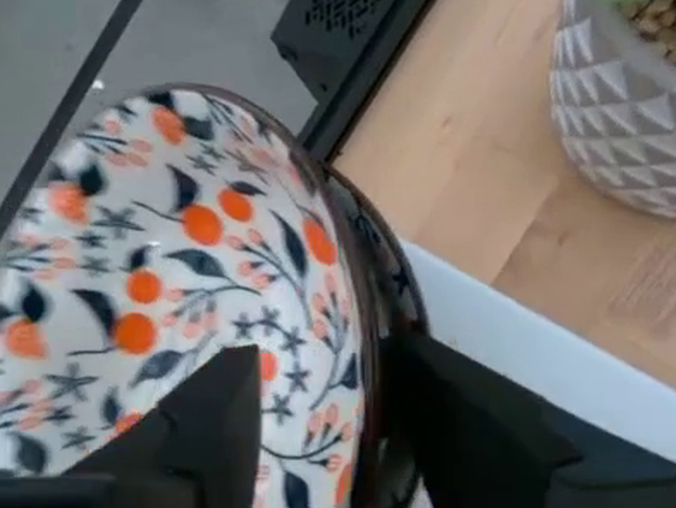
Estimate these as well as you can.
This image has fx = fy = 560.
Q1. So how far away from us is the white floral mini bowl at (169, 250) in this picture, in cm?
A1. 14.4cm, roughly.

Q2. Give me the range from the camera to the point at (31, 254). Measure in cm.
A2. About 14.4cm from the camera.

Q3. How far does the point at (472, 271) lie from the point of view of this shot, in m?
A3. 0.299m from the camera.

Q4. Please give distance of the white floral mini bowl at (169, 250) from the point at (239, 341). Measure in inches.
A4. Just about 1.2in.

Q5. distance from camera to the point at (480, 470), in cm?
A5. Approximately 7.5cm.

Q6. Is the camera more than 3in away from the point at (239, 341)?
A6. Yes.

